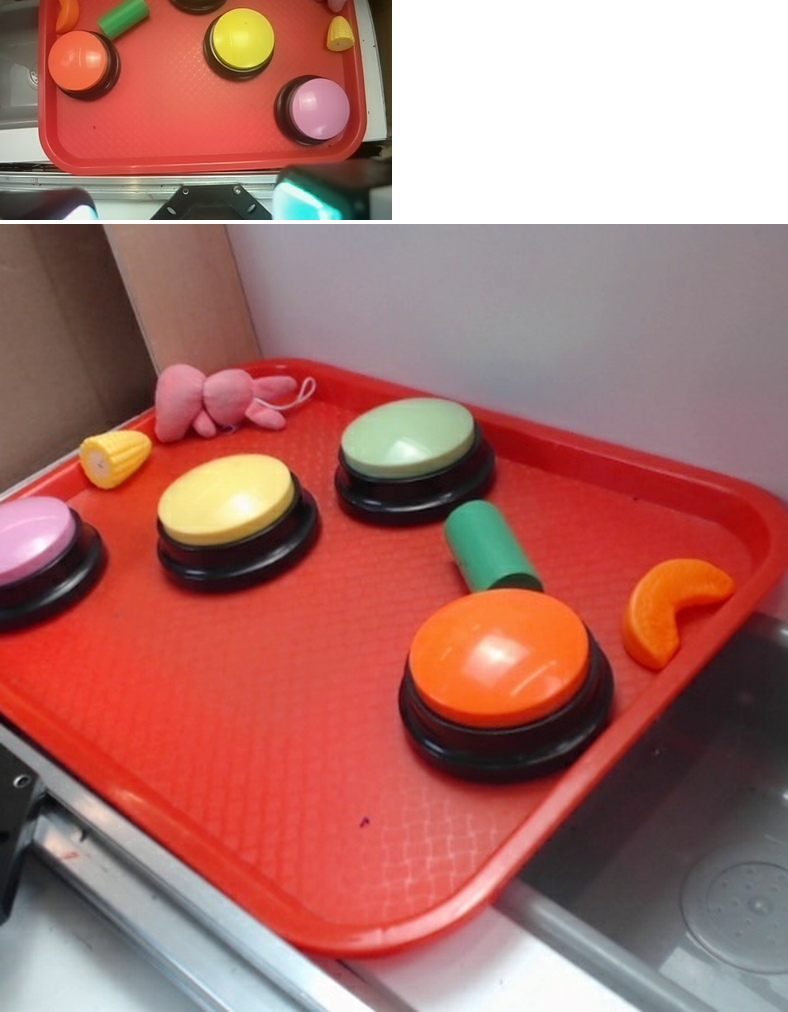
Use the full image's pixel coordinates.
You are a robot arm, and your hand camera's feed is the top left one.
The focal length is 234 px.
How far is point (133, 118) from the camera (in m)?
0.327
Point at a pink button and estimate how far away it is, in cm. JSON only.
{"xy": [318, 108], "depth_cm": 29.6}
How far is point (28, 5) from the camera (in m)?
0.337
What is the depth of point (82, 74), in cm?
29.3
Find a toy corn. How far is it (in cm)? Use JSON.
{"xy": [340, 33], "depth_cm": 30.9}
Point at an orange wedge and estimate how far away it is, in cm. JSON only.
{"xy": [66, 10], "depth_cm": 31.8}
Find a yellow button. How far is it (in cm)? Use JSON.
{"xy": [242, 41], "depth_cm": 29.6}
